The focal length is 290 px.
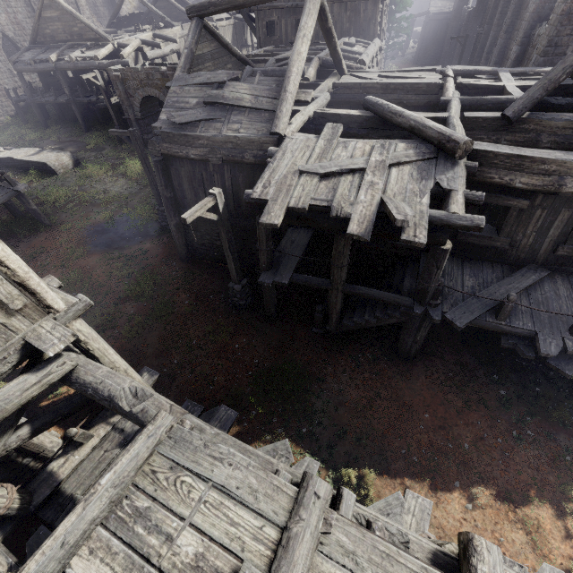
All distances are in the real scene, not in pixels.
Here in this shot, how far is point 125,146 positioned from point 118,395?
965 inches

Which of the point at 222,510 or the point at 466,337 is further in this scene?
the point at 466,337

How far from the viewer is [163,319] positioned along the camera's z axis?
11.0 meters

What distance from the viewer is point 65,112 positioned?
27.6m

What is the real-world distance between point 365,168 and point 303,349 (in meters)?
5.95

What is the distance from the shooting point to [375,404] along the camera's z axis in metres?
8.42

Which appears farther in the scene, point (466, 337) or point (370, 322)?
point (466, 337)

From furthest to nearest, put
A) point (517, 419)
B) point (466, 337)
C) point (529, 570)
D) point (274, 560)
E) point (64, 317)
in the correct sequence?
point (466, 337) → point (517, 419) → point (529, 570) → point (64, 317) → point (274, 560)

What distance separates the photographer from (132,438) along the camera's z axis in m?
6.47

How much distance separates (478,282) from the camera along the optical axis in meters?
8.02

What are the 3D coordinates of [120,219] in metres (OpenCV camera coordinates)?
(-9.31, -3.74, 16.06)

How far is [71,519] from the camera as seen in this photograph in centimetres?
311

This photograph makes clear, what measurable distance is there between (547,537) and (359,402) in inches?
180

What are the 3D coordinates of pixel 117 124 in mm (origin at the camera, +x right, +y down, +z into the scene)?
(-13447, -12948, 22828)

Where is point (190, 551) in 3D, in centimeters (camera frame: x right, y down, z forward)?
(-102, 281, 303)

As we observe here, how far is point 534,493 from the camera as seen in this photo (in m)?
6.65

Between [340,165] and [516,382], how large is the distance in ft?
26.8

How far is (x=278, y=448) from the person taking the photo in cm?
650

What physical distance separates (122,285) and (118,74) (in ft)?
56.2

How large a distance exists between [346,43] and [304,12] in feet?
41.4

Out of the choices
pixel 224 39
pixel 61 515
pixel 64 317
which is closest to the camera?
pixel 64 317

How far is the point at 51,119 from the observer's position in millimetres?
27672

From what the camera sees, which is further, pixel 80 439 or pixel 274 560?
pixel 80 439
